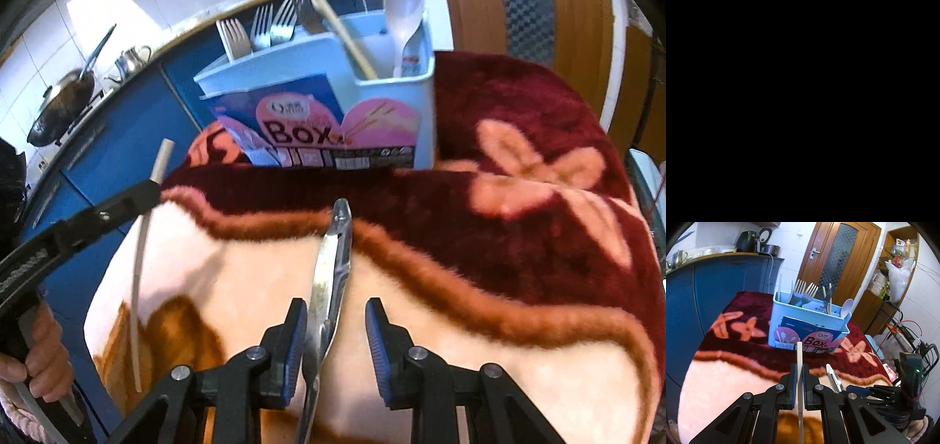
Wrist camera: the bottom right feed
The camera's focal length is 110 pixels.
Estimate how far from the lens the white chopstick at 799,357 is. Use a full sentence.
In camera coordinates, the white chopstick at 799,357 has a depth of 124 millimeters.
I want to know how far point 874,273 is from the camera. Use a full sentence.
In this image, the depth of point 874,273 is roughly 883 millimeters.
Estimate the real-world distance between the fleece blanket at 726,376 and the white chopstick at 799,357. Use a full sentence.
The real-world distance between the fleece blanket at 726,376 and the white chopstick at 799,357 is approximately 147 millimeters.
